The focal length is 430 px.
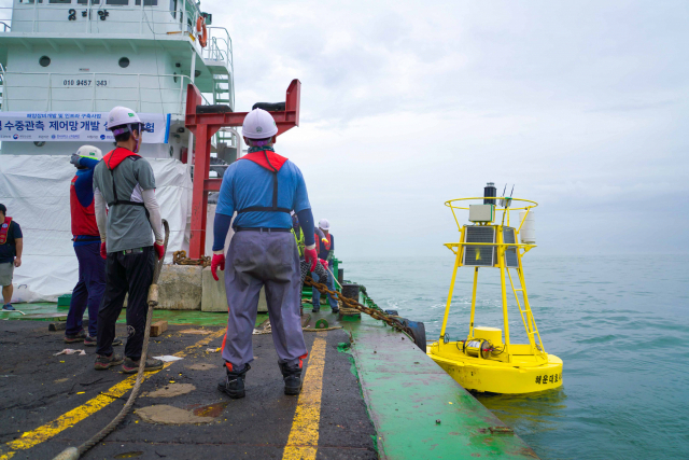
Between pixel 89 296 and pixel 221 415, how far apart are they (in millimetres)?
2565

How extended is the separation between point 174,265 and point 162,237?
4364 millimetres

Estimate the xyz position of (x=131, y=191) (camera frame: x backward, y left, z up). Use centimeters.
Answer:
(-353, 177, 32)

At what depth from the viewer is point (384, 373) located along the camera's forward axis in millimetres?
3883

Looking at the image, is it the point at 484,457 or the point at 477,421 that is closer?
the point at 484,457

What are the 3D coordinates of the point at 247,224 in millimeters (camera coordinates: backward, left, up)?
(-3088, 708, 39)

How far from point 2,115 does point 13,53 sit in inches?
93.4

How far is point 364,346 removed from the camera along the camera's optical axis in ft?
16.5

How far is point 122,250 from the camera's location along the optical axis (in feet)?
11.4

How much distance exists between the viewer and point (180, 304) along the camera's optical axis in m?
7.76

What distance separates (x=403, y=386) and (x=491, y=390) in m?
2.57

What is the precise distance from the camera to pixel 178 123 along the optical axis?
42.5ft

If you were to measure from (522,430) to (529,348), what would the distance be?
1646 mm

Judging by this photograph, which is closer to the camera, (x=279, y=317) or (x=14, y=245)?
(x=279, y=317)

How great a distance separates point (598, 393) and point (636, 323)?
12.5 meters

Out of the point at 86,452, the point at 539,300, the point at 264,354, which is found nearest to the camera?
the point at 86,452

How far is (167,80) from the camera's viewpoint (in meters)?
13.6

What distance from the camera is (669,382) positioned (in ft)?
30.2

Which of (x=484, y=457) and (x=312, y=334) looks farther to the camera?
(x=312, y=334)

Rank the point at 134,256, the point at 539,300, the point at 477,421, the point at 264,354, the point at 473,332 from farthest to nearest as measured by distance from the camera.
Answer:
the point at 539,300 > the point at 473,332 > the point at 264,354 > the point at 134,256 > the point at 477,421

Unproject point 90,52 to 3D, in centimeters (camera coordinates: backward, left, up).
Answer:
(-1319, 786, 551)

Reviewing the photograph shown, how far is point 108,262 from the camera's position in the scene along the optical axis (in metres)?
3.54

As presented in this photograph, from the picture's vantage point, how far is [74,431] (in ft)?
7.68
